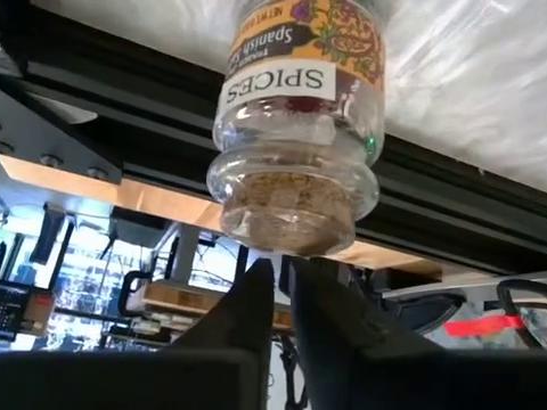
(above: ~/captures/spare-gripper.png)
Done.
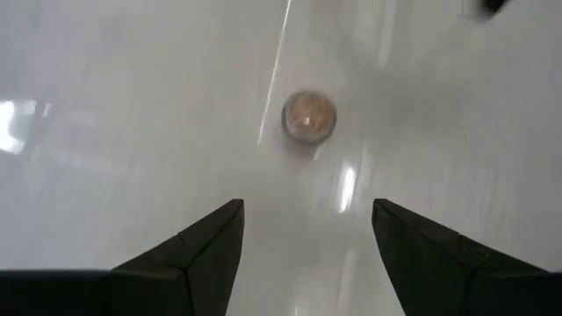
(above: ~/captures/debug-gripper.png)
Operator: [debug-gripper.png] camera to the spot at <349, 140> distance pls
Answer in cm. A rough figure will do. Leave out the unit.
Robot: 25
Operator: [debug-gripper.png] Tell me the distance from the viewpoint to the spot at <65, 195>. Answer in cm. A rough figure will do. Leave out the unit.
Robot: 25
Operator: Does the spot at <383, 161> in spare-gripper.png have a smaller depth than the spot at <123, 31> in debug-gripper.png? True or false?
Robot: true
